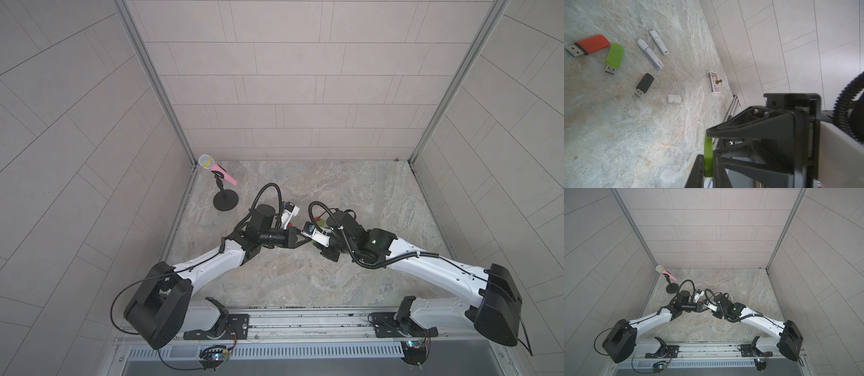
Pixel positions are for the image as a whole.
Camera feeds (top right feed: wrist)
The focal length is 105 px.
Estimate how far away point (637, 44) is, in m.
0.220
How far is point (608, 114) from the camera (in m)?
0.159
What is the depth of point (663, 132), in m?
0.226
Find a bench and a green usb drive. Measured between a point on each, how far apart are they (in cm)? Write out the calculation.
Bench: pixel (637, 130), depth ≈ 18.7 cm
Green usb drive: pixel (708, 146), depth ≈ 9.4 cm
Gap in the image plane ≈ 12.9 cm
Depth gap = 18.7 - 9.4 = 9.3 cm
Straight-line distance = sqrt(gap in the image plane^2 + depth gap^2) = sqrt(12.9^2 + 9.3^2) = 15.9 cm
